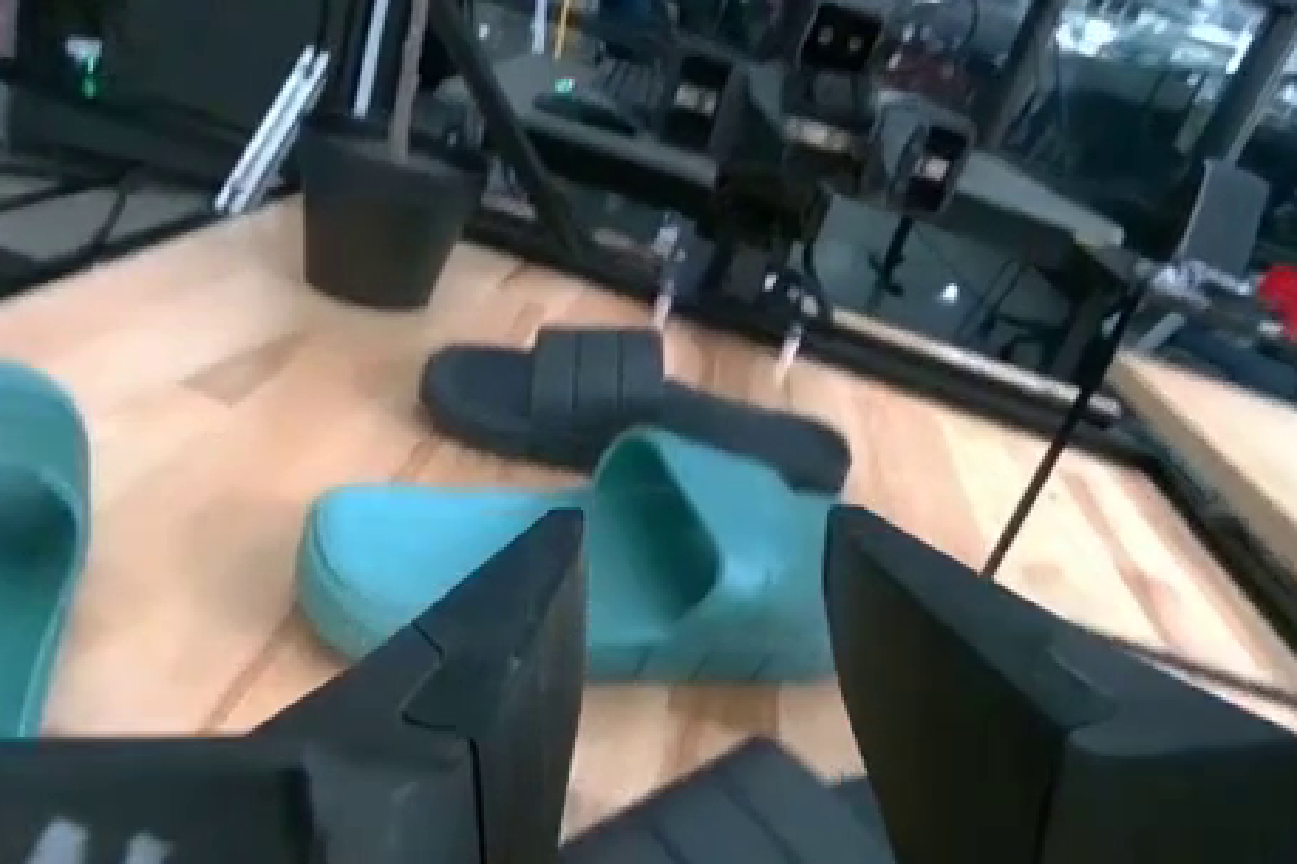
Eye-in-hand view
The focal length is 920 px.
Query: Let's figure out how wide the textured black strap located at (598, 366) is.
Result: 65 millimeters
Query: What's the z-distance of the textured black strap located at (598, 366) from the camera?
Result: 478 millimeters
